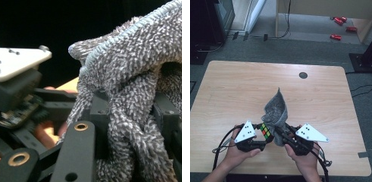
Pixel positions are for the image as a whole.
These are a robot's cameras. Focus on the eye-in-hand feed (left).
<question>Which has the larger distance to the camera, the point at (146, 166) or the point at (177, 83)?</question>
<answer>point at (177, 83)</answer>
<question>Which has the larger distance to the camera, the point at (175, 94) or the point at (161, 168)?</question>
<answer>point at (175, 94)</answer>
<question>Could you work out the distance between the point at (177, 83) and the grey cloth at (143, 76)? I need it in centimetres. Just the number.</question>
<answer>2.9</answer>
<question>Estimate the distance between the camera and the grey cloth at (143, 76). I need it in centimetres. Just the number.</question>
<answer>8.0</answer>
